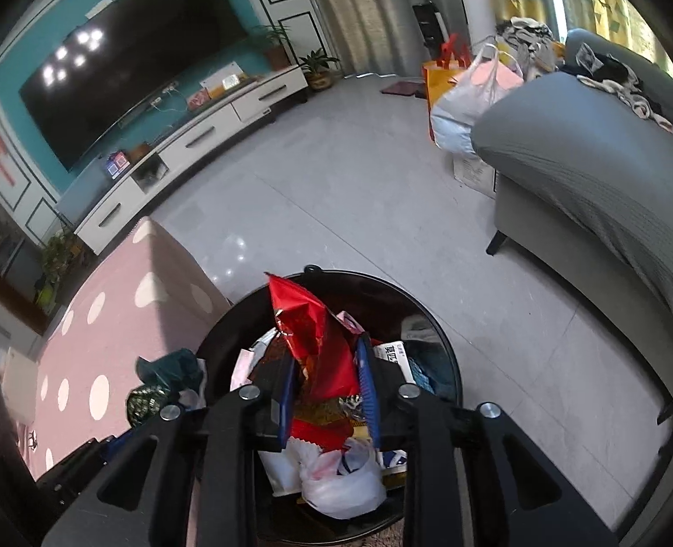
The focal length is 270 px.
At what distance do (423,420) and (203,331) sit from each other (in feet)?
1.260

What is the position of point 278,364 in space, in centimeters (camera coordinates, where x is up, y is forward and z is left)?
(-3.3, 9.3, 2.1)

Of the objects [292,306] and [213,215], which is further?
[213,215]

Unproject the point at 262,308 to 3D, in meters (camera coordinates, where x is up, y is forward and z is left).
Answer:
(-0.032, 0.241, 0.068)

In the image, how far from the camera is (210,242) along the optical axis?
104.2 centimetres

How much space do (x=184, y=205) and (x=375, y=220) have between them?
1.163 metres

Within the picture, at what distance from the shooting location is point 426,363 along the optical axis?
18.3 centimetres

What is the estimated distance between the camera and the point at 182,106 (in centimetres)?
142.2

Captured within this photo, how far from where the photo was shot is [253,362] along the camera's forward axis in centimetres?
23.5

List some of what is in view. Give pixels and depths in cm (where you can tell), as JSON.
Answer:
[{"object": "white TV cabinet", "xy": [190, 137], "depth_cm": 140.7}, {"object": "red snack wrapper", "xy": [311, 334], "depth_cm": 10.4}, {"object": "grey sofa", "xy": [598, 163]}, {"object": "medicine box", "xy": [394, 354]}, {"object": "green wrapper", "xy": [159, 382], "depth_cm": 11.0}]

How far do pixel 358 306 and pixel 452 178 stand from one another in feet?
2.632

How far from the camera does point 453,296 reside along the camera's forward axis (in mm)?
606

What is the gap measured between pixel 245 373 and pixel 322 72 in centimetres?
235.7

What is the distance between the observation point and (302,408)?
0.339 feet

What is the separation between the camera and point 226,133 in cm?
154.0

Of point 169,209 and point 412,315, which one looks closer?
point 412,315

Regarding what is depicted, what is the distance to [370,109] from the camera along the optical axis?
1.365 m

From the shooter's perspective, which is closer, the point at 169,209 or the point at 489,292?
the point at 489,292
